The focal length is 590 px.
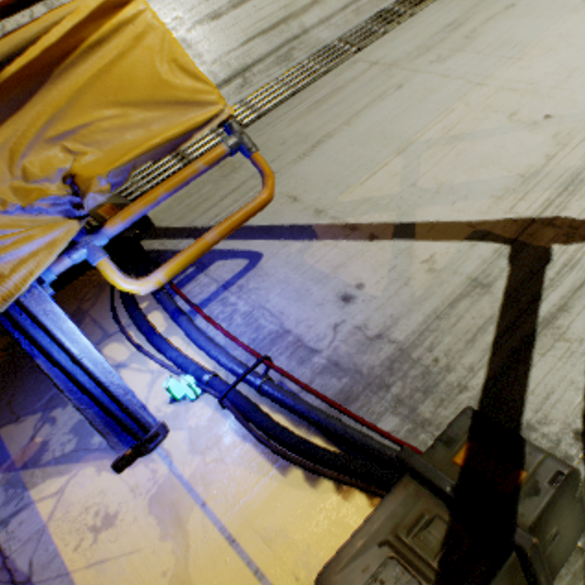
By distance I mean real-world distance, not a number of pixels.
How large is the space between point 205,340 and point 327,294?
0.69 meters

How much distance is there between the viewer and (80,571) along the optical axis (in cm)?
265

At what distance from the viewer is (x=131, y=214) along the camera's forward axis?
3198 millimetres

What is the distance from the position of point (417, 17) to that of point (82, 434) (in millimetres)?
4828

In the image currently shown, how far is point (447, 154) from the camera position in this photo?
383 centimetres

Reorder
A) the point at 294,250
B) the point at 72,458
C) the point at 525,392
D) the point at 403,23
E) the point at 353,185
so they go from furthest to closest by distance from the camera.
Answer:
the point at 403,23, the point at 353,185, the point at 294,250, the point at 72,458, the point at 525,392

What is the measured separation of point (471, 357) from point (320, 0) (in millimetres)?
4476

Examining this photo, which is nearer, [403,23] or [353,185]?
[353,185]

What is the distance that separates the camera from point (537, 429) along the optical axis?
2.29 m

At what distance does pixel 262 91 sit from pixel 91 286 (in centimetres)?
240

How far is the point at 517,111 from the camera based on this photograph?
3.89 meters

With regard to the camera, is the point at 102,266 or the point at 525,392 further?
the point at 102,266

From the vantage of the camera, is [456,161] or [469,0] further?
[469,0]

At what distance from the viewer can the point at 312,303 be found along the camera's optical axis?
3275 mm

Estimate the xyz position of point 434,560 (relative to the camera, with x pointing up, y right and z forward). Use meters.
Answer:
(-0.79, 0.43, 1.77)

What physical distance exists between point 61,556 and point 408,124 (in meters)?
3.36

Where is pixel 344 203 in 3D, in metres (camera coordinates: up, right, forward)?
(0.59, 0.35, 3.83)

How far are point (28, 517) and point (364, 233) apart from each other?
2.22m

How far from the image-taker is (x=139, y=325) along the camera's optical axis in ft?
11.6

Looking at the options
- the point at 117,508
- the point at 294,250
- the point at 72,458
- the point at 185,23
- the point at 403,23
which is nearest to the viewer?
the point at 117,508

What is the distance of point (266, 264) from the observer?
367 cm

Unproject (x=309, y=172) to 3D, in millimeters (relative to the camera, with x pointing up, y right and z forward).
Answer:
(880, 139, 4257)

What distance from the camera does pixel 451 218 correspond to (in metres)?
3.36
